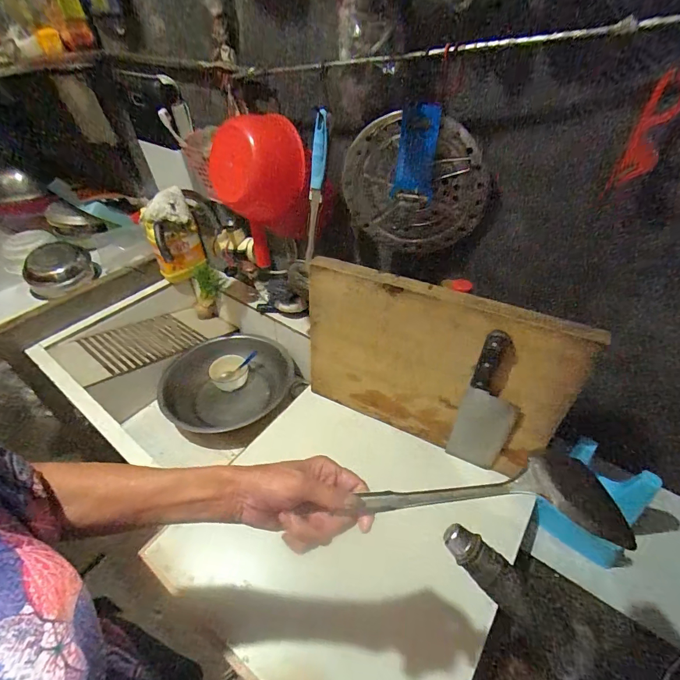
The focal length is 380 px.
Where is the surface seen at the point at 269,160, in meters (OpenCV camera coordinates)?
(-0.129, -0.330, 0.698)

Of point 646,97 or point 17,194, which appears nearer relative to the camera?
point 646,97

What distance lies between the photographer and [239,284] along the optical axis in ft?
4.011

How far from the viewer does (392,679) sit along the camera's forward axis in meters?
0.500

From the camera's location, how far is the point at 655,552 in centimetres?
62.9

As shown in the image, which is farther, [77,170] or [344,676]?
[77,170]

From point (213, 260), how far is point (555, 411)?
1062 millimetres

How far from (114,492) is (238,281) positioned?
93.3 cm

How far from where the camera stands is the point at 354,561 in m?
0.602

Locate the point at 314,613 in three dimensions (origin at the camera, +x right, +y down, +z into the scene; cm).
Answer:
(-3.7, 39.4, 54.8)

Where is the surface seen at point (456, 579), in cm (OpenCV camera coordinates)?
(17.6, 36.2, 57.4)

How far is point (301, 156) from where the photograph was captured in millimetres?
647

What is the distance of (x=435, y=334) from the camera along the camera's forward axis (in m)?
0.601

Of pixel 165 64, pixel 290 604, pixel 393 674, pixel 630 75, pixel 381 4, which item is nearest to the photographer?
pixel 630 75

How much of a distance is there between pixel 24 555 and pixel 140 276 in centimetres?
118.3

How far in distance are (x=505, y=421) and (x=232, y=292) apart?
3.000ft

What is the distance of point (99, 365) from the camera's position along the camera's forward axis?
1.051m

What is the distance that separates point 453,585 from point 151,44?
1.279 m

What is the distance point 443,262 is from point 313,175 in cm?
27.3

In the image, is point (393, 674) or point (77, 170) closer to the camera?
point (393, 674)

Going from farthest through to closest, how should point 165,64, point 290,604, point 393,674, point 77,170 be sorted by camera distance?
point 77,170, point 165,64, point 290,604, point 393,674

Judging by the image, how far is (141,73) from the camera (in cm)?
92.7

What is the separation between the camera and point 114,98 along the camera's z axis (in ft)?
3.354
